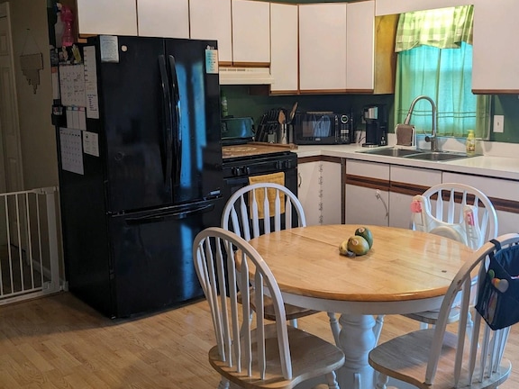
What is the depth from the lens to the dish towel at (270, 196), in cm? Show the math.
Opposite edges: (264, 174), (264, 217)
Actual span across the line of sight ≈ 31.6 cm
Apparent span = 217 - 174 = 43 px
Focal length ≈ 590 px
Distance = focal length × actual span / apparent span = 590 × 31.6 / 43 = 433.6 cm
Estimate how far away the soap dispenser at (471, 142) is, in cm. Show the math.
Opposite edges: (471, 130), (470, 155)
Actual span across the line of sight ≈ 18.8 cm
Apparent span = √((471 - 470)² + (155 - 130)²) = 25 px
Distance = focal length × actual span / apparent span = 590 × 18.8 / 25 = 443.7 cm
